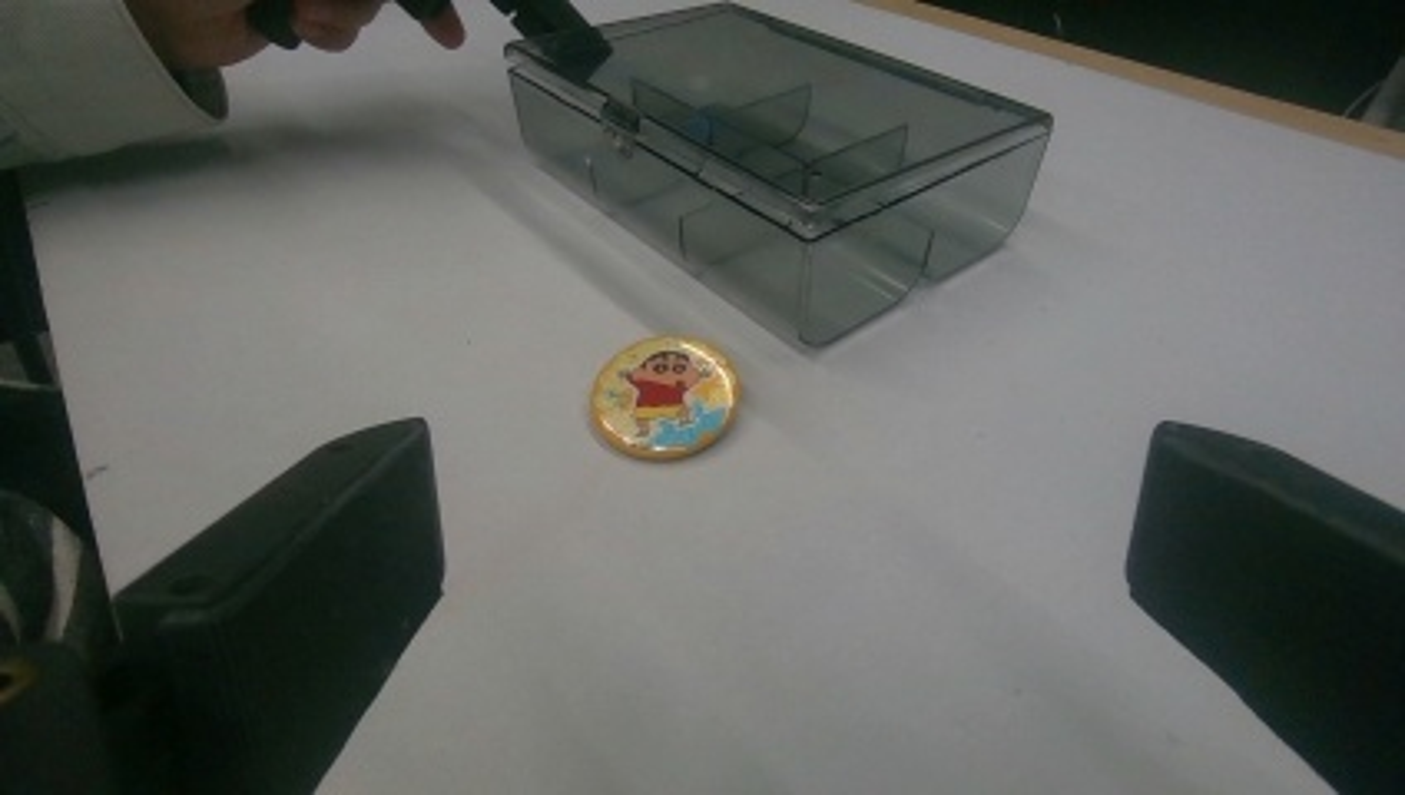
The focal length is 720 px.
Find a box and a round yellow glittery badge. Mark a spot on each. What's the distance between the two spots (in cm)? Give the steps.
Box: at (730, 173), depth: about 21.9 cm
Round yellow glittery badge: at (664, 392), depth: about 20.8 cm
Gap across the image: about 7.0 cm
Depth gap = 21.9 - 20.8 = 1.1 cm
Total distance = sqrt(gap across the image^2 + depth gap^2) = sqrt(7.0^2 + 1.1^2) = 7.1 cm
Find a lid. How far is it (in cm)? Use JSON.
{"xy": [816, 127], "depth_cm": 34.1}
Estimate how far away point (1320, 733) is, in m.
0.069
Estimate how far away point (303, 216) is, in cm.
30.2
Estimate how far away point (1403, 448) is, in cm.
20.3
